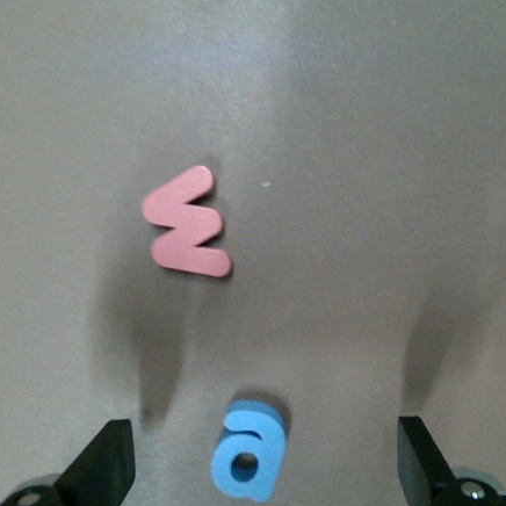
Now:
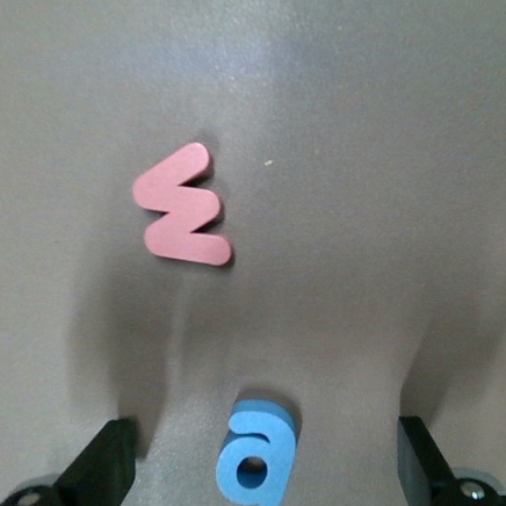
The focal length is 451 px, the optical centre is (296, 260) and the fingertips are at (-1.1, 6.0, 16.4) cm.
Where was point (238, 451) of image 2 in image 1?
[232, 447]
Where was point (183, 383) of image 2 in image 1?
[183, 384]
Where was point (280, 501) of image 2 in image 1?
[269, 495]
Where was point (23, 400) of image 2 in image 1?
[33, 398]
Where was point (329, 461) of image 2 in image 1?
[315, 457]
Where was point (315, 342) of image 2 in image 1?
[305, 348]
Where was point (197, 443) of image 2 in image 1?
[194, 440]
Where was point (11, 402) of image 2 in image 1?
[21, 399]
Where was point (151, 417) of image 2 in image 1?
[151, 416]
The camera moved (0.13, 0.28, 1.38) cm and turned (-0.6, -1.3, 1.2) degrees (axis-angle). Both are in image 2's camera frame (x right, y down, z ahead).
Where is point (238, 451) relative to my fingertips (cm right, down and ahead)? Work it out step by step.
Same point in image 1: (232, 447)
Lens distortion: small
Without the rotation = (232, 447) rotated by (0.6, 1.3, -1.2) degrees = (247, 442)
Shift in x = 247 − 238 = 9 px, too small to triangulate
Estimated depth ≈ 14.1 cm
Right of the camera = (x − centre x) × depth ÷ focal length = (238 − 296) × 14.1 ÷ 451 = -1.8 cm
Down from the camera = (y − centre y) × depth ÷ focal length = (451 − 260) × 14.1 ÷ 451 = 6.0 cm
Offset = (right, down, depth) − fingertips = (-1.8, 6.0, 14.1) − (-1.1, 6.0, 16.4) = (-0.7, 0.0, -2.3) cm
Between the fingers? yes
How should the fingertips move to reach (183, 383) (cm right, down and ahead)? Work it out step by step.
Same point in image 1: (183, 384)
Lens distortion: small
Without the rotation = (183, 384) rotated by (0.6, 1.3, -1.2) degrees = (197, 381)
Shift in x = 197 − 183 = 14 px
Pixels from centre = 197 − 296 = -99 px
Depth = (focal length × move right − pixels from centre × move ahead) ÷ shift = (451 × 0.13 − (-99) × 1.38) ÷ 14 = (58.63 − (-136.62)) ÷ 14 = 195.25 ÷ 14 = 13.9 cm
Right of the camera = (x − centre x) × depth ÷ focal length = (183 − 296) × 13.9 ÷ 451 = -3.5 cm
Down from the camera = (y − centre y) × depth ÷ focal length = (383 − 260) × 13.9 ÷ 451 = 3.8 cm
Offset = (right, down, depth) − fingertips = (-3.5, 3.8, 13.9) − (-1.1, 6.0, 16.4) = (-2.4, -2.2, -2.5) cm
Between the fingers? no
